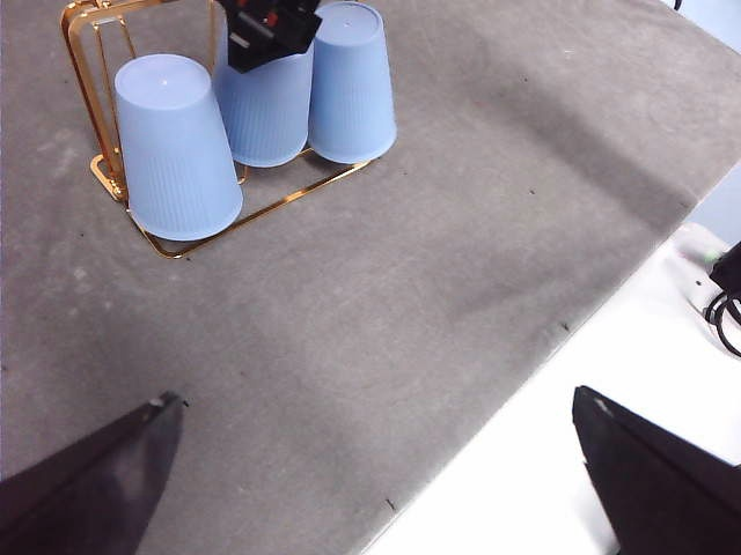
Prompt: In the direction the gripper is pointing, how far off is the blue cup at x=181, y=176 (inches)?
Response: 9.6 in.

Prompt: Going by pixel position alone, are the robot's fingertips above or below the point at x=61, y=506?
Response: Above.

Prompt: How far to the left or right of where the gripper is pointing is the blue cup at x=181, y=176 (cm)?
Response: 13.1 cm left.

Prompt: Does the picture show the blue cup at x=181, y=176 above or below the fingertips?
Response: Above.

